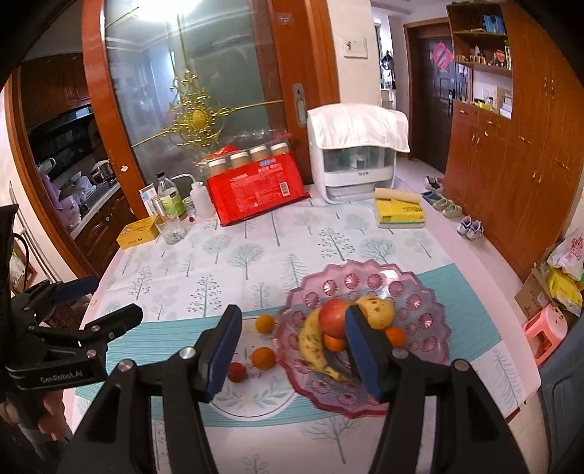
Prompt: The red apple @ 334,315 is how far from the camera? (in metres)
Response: 0.297 metres

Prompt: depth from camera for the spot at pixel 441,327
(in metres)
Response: 0.278 metres

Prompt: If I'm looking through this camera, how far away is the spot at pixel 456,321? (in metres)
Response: 0.333 metres

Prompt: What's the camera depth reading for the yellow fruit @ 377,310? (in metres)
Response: 0.314 metres

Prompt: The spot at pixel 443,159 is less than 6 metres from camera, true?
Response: yes

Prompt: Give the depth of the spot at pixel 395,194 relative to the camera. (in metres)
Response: 0.535 metres

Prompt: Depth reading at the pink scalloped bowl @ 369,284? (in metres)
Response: 0.395 metres

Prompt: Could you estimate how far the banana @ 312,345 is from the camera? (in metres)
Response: 0.304 metres

